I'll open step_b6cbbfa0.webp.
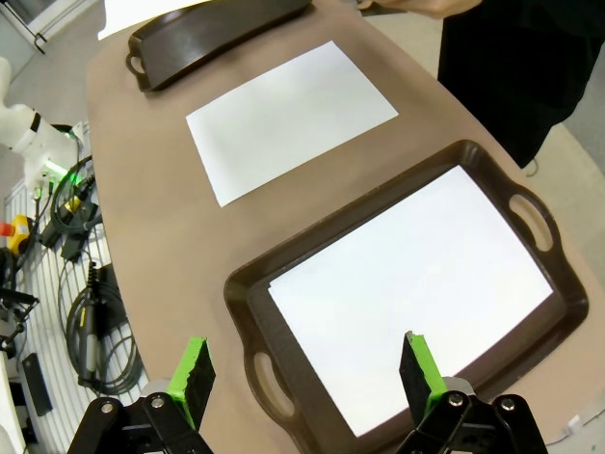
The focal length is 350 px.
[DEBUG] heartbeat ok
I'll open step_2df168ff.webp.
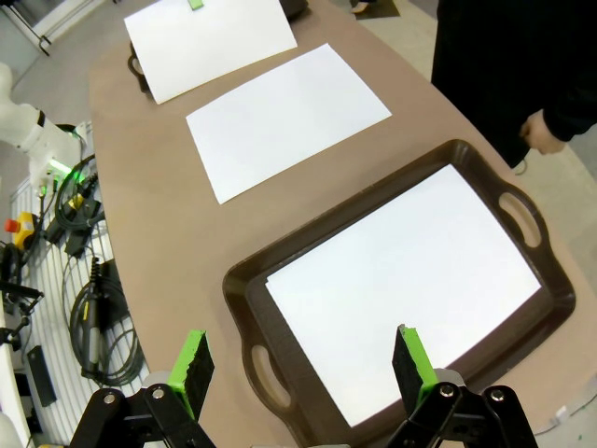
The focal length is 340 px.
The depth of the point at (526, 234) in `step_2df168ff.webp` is 380 mm.
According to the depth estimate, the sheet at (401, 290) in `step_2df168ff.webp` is 394 mm from the camera.
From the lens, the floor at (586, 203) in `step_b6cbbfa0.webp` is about 1142 mm away.
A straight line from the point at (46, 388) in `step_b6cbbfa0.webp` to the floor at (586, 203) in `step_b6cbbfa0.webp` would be 1976 mm long.
